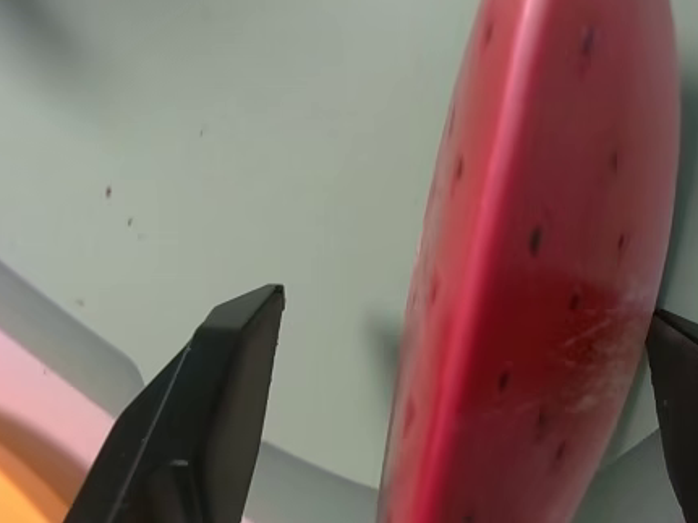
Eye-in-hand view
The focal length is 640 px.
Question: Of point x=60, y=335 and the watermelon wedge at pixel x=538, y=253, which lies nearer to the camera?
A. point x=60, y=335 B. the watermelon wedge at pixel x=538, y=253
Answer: B. the watermelon wedge at pixel x=538, y=253

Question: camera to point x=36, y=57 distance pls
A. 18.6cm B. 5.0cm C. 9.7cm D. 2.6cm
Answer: A. 18.6cm

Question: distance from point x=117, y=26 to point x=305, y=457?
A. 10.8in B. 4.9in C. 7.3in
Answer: B. 4.9in

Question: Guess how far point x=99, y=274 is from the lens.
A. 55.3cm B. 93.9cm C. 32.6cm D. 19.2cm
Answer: D. 19.2cm

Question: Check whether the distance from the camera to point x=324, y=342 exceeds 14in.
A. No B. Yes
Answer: A. No

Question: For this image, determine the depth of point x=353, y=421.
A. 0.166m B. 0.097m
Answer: A. 0.166m

